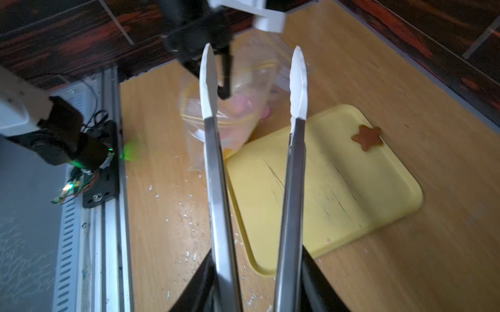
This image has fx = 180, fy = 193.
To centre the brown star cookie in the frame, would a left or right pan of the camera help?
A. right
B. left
A.
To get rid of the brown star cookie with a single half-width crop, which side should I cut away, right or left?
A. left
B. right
B.
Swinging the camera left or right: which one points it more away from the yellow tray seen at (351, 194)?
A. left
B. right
A.
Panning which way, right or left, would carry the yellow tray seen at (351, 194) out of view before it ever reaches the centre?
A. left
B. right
A.
